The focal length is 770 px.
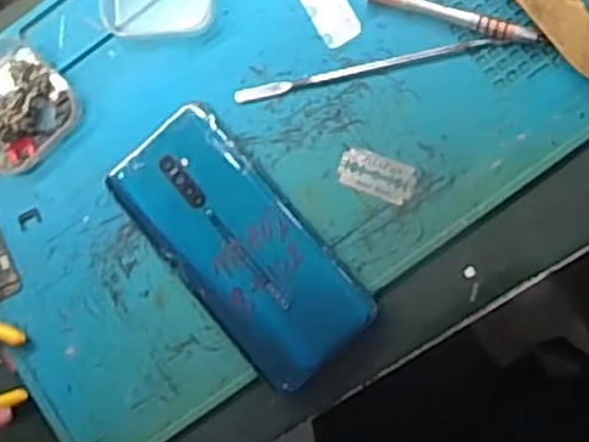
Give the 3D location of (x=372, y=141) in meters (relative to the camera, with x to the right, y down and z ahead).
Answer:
(0.043, -0.044, 0.417)

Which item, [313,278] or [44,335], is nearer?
[313,278]

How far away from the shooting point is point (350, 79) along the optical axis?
421mm

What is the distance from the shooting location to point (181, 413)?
431 millimetres

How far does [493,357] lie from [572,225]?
1.153 feet

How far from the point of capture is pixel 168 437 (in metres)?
0.43

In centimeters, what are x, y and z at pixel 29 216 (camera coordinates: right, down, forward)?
(-15.2, -0.3, 45.5)

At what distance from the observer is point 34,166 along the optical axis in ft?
1.49

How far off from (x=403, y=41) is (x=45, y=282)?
0.25m

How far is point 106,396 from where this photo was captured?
1.448ft

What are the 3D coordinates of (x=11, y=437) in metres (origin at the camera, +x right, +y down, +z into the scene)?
(-0.154, 0.118, 0.437)

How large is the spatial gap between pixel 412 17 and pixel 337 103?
0.207ft

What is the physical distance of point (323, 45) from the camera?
16.67 inches

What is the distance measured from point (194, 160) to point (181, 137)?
0.050 ft

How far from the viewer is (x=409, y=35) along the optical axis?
0.42m

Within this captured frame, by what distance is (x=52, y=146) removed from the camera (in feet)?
1.48

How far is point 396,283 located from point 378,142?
0.253 feet

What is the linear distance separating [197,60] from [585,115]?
0.22 m

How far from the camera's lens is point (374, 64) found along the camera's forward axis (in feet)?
1.38
